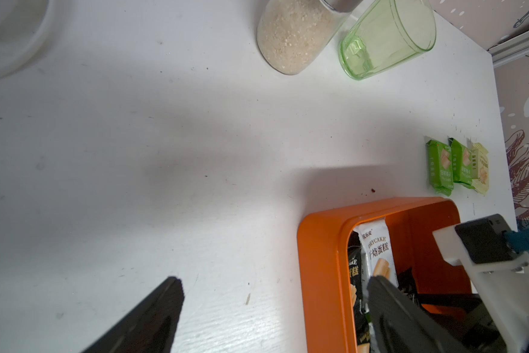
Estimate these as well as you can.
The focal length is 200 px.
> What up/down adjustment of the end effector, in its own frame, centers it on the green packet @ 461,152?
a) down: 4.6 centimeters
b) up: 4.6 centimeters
a
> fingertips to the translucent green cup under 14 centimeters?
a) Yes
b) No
b
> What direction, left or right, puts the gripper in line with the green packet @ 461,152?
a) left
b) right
b
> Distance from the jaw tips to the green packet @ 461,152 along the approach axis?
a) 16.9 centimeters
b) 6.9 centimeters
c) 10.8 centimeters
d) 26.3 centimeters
d
